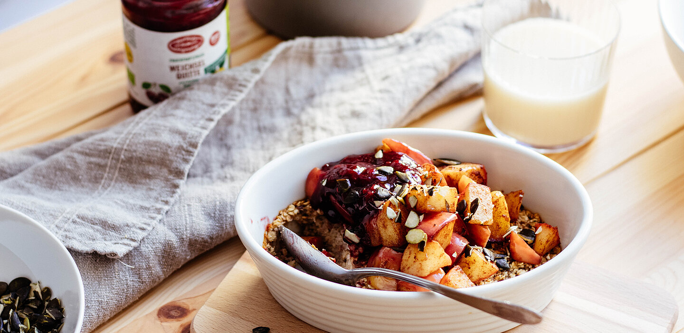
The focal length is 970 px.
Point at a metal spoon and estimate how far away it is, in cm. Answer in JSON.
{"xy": [352, 275], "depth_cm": 50.2}
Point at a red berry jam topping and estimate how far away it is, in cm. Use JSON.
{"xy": [361, 187], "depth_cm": 53.0}
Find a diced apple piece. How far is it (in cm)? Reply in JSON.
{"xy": [424, 258], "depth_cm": 49.0}
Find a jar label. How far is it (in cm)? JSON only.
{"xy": [174, 57], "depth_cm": 65.7}
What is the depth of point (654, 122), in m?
0.693
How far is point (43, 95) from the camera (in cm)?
72.8
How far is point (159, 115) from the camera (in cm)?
66.3
